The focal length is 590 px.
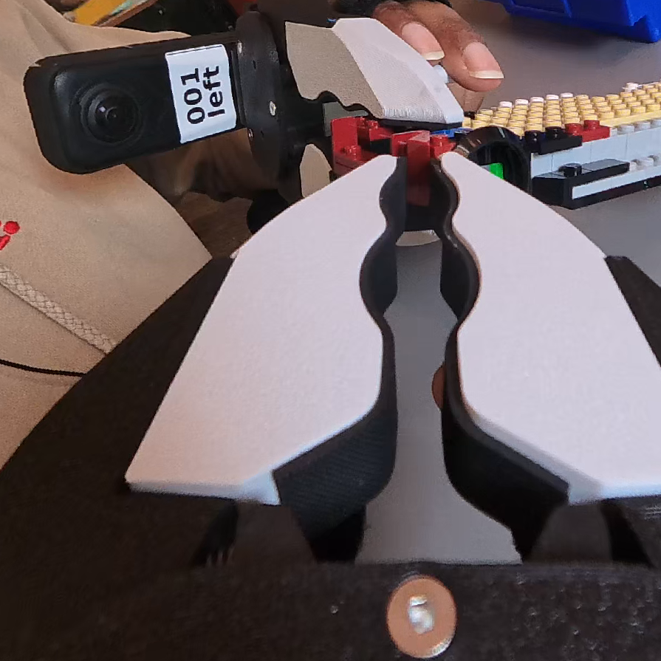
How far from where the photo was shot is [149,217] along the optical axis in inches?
13.49

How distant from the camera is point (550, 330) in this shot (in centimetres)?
8.0

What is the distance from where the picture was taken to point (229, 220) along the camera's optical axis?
497mm

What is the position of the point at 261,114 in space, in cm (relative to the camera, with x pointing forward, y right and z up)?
(24.8, -2.9, 9.4)

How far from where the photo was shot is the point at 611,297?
0.084 metres

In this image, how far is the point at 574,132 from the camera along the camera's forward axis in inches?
5.87

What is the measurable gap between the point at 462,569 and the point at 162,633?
0.083ft

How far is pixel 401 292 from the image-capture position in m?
0.334

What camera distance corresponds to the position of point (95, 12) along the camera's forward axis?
3.137 metres

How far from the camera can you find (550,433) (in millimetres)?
70

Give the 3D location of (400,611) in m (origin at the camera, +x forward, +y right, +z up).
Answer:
(0.057, 0.007, -0.023)

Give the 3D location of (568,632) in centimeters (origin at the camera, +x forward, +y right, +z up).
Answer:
(5.3, 2.0, -2.4)

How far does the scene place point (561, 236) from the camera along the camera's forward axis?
0.094 m
